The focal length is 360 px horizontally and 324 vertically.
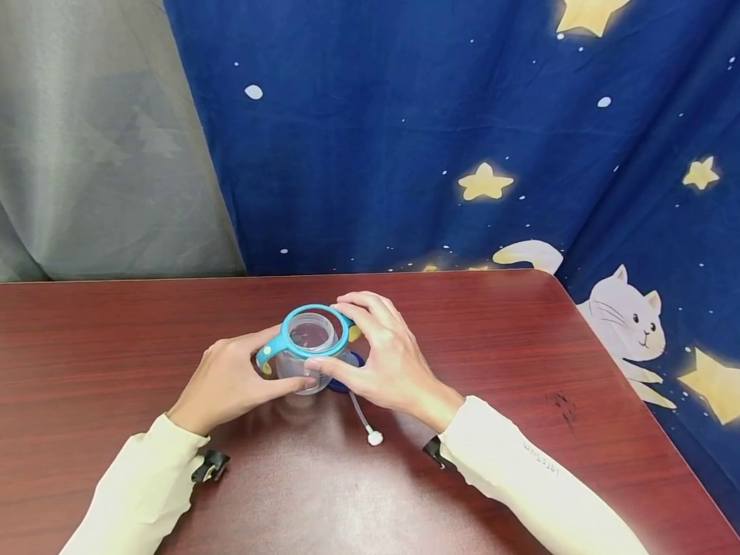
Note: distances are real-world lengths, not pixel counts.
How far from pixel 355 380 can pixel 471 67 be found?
40.5 cm

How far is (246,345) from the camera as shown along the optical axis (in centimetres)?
37.4

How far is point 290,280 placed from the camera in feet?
2.13

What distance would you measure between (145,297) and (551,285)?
71.8 cm

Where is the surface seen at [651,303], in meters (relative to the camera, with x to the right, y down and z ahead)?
(0.401, 0.041, 0.505)

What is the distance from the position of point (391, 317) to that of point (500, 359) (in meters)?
0.28

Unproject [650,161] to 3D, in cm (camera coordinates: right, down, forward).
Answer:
(41.0, -18.8, 51.7)

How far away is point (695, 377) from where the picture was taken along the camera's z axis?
45.5cm

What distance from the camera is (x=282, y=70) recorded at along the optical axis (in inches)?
15.41

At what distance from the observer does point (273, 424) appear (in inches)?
18.51

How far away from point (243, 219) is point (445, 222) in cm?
31.9

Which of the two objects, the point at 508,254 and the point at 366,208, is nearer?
the point at 366,208

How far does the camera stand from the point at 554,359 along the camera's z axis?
576 millimetres

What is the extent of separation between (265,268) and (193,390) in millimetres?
306

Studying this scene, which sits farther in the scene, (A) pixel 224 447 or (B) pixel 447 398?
(A) pixel 224 447

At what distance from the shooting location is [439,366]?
0.55 m

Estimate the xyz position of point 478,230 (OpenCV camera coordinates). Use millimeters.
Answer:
(189, -92, 627)

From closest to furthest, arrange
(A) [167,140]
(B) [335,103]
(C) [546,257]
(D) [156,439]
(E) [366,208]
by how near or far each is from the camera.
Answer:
1. (D) [156,439]
2. (B) [335,103]
3. (A) [167,140]
4. (E) [366,208]
5. (C) [546,257]

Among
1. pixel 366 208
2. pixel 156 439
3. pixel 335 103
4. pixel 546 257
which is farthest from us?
pixel 546 257

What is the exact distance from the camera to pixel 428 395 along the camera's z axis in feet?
1.14

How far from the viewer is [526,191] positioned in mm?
567

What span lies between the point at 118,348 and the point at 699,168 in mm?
803

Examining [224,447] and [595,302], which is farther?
[595,302]
